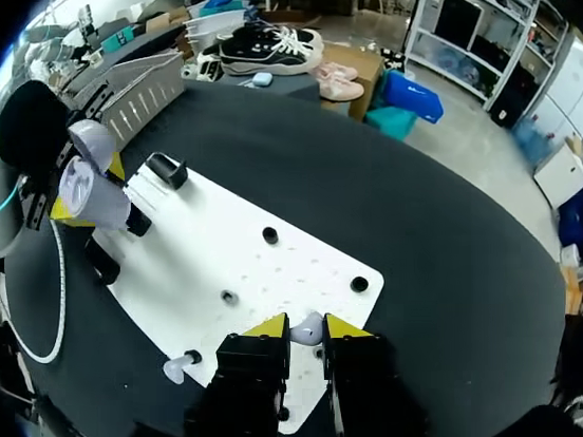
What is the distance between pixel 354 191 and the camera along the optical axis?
214mm

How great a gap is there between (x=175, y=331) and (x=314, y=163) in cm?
21.1

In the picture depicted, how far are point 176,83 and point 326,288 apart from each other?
39.9 centimetres

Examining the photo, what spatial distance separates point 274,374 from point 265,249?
12.0 centimetres

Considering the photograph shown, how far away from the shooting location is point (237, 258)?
17.8 centimetres

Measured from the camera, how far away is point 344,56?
85.7cm

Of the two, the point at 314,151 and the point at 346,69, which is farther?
the point at 346,69

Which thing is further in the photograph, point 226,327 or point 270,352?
point 226,327

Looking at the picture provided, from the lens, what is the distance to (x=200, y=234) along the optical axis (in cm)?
18.8

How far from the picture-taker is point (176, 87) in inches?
12.14

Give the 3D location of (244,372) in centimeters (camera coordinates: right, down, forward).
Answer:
(-1.8, 5.6, 6.6)

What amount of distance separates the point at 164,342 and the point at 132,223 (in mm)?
105

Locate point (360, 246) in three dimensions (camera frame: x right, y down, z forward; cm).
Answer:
(6.1, 2.4, 18.8)

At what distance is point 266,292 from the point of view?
0.165 m

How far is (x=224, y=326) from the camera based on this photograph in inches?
6.03

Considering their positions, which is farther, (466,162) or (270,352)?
(466,162)

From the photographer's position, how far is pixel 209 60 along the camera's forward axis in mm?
611

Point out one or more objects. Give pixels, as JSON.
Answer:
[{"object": "small white earbud", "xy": [306, 333]}]
